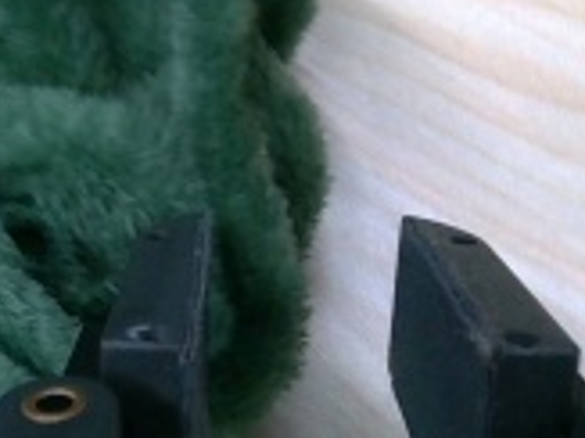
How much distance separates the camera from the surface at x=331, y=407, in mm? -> about 135 millimetres
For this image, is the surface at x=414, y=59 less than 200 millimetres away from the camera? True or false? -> true
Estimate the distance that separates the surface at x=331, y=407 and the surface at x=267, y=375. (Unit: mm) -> about 32 millimetres
